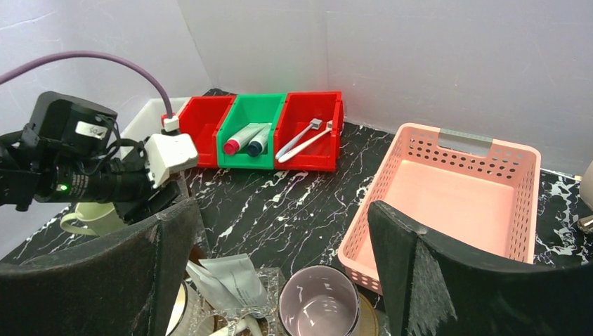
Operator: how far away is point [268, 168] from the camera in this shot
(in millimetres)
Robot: approximately 601 millimetres
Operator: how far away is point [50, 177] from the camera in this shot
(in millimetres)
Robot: approximately 317 millimetres
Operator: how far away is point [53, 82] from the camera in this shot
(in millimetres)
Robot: approximately 591 millimetres
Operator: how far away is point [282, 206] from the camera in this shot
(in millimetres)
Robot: approximately 566 millimetres
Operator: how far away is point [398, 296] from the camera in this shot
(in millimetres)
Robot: approximately 106 millimetres
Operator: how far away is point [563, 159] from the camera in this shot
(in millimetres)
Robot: approximately 515 millimetres
